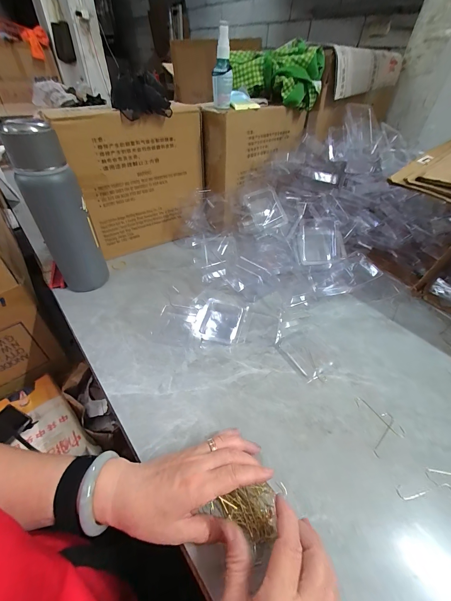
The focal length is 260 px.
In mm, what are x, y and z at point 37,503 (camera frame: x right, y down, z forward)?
(-173, 187, 235)

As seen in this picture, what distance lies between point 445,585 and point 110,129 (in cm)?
72.3

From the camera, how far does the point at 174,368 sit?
1.268ft

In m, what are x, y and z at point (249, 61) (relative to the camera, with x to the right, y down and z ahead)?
(0.054, -0.529, 0.566)

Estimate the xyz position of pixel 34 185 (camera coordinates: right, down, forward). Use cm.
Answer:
(-28.4, -17.1, 38.1)

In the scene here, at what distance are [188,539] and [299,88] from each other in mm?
783

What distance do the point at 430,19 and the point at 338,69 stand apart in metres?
0.358

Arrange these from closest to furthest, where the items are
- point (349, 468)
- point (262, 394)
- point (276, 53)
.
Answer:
point (349, 468), point (262, 394), point (276, 53)

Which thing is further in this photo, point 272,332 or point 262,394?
point 272,332

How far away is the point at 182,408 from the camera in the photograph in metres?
0.343

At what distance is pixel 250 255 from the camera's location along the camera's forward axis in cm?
57.9

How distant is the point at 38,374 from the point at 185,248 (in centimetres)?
51.5

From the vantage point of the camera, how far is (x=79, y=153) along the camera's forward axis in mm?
447

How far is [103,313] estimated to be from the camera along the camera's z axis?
470 mm

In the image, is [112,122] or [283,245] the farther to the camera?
[283,245]

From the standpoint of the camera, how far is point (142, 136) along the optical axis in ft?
1.600

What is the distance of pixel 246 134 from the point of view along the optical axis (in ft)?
1.824

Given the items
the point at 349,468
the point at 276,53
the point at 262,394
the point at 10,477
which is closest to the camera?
the point at 10,477

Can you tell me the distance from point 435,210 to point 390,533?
58.0 cm

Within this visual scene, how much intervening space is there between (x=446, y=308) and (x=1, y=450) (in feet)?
2.368

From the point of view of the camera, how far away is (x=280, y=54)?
22.05 inches

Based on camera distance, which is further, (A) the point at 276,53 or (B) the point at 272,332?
(A) the point at 276,53

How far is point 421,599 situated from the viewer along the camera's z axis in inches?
8.87
